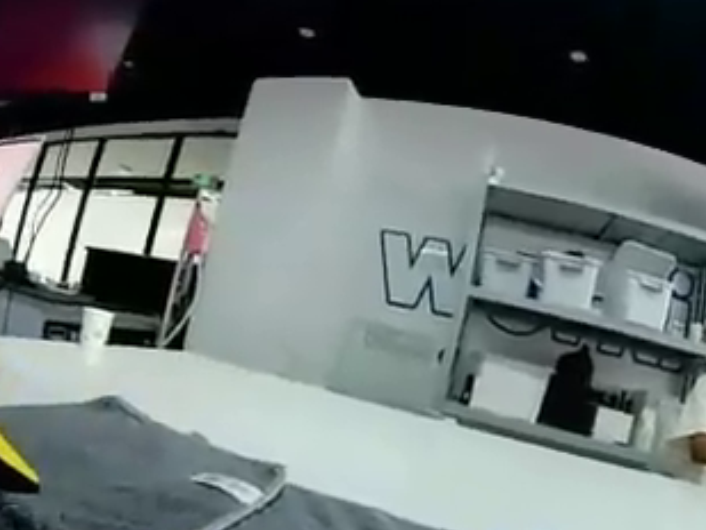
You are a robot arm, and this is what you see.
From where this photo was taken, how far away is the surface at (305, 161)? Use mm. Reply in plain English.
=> Measured from the camera, the surface at (305, 161) is 3015 mm away.
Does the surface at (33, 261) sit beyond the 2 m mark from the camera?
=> Yes
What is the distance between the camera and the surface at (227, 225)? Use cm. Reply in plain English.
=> The surface at (227, 225) has a depth from the camera of 303.0 cm.
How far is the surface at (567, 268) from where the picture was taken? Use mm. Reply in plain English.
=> The z-distance from the camera to the surface at (567, 268) is 2116 mm.
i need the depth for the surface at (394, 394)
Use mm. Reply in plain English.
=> Relative to the camera, the surface at (394, 394) sits at a depth of 2106 mm.
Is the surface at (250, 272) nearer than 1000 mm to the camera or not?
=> No
